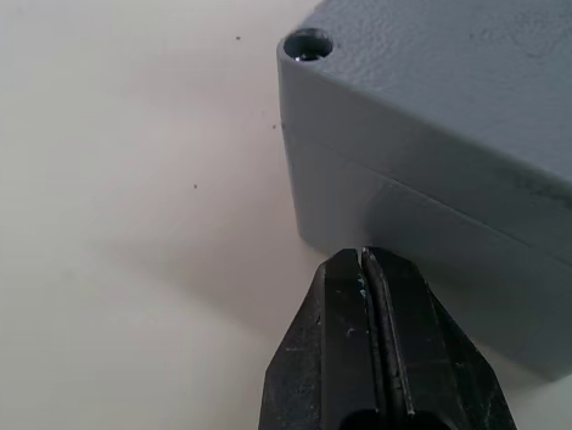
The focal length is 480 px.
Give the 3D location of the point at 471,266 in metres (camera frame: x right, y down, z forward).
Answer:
(0.032, 0.009, 0.081)

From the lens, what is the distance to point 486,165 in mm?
65

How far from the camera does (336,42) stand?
7.5 cm

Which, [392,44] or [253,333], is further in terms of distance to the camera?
[253,333]

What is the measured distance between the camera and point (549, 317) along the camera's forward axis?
0.080m

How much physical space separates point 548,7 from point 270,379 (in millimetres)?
76

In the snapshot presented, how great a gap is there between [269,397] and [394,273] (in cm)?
2.9

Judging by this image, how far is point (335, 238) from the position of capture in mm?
105

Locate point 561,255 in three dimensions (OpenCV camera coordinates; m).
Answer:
(0.040, 0.006, 0.067)

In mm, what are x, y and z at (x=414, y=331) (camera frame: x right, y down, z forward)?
(18, 16, 65)

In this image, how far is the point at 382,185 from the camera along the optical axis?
8.0 centimetres

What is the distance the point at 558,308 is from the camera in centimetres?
7.7

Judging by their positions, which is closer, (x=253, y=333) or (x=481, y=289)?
(x=481, y=289)

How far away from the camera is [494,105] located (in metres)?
0.067

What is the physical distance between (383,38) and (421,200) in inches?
1.04

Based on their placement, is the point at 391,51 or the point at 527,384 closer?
the point at 391,51

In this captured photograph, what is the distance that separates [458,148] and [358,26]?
0.088 feet

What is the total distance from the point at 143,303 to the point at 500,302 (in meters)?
0.082

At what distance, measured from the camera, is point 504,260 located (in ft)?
0.246

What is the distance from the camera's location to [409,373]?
59 mm

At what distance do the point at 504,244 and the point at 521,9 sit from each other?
0.134ft
